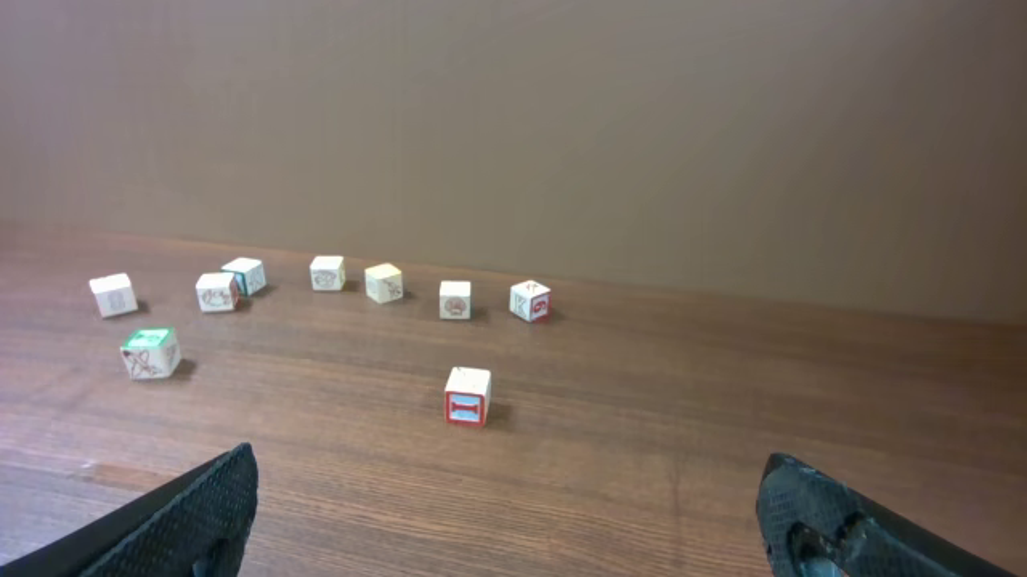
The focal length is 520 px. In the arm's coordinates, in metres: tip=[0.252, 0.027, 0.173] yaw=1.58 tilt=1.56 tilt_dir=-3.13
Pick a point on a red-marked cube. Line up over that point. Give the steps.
Red-marked cube: at (467, 398)
Going straight down, the gripper lands: below the picture
Offset right in the picture ≈ -0.023 m
Offset up in the picture ≈ 0.234 m
Picture right, in the arm's axes = (cos(yaw), sin(yaw)) = (cos(1.58), sin(1.58)) = (-0.009, 1.000)
Picture up, in the arm's axes = (-sin(yaw), cos(yaw)) = (-1.000, -0.009)
Move = offset right × picture right + offset up × picture up = -0.023 × (-0.009, 1.000) + 0.234 × (-1.000, -0.009) = (-0.234, -0.025) m
New position = tip + move = (0.252, 0.027) + (-0.234, -0.025) = (0.018, 0.002) m
Distance to move = √((-0.234)² + (-0.025)²) = 0.235 m
Lined up to begin with (within 0.02 m)? 0.235 ≥ 0.02, so no
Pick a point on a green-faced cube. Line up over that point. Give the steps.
Green-faced cube: at (148, 353)
Going straight down, the gripper lands: below the picture
Offset right in the picture ≈ -0.279 m
Offset up in the picture ≈ 0.272 m
Picture right, in the arm's axes = (cos(yaw), sin(yaw)) = (cos(1.58), sin(1.58)) = (-0.009, 1.000)
Picture up, in the arm's axes = (-sin(yaw), cos(yaw)) = (-1.000, -0.009)
Move = offset right × picture right + offset up × picture up = -0.279 × (-0.009, 1.000) + 0.272 × (-1.000, -0.009) = (-0.269, -0.281) m
New position = tip + move = (0.252, 0.027) + (-0.269, -0.281) = (-0.017, -0.254) m
Distance to move = √((-0.269)² + (-0.281)²) = 0.389 m
Lined up to begin with (within 0.02 m)? 0.389 ≥ 0.02, so no
